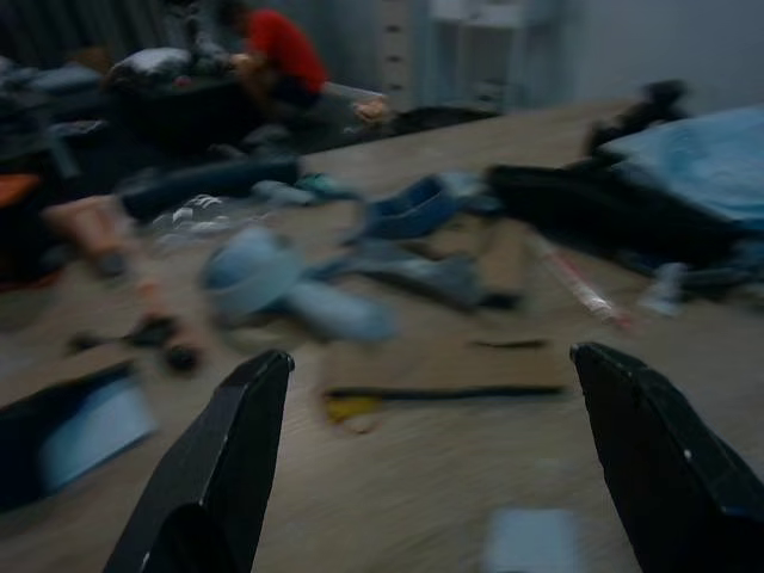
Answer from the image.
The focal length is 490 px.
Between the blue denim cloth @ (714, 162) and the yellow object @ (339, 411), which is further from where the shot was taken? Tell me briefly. The blue denim cloth is further away.
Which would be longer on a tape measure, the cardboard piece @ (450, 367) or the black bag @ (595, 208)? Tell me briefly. the black bag
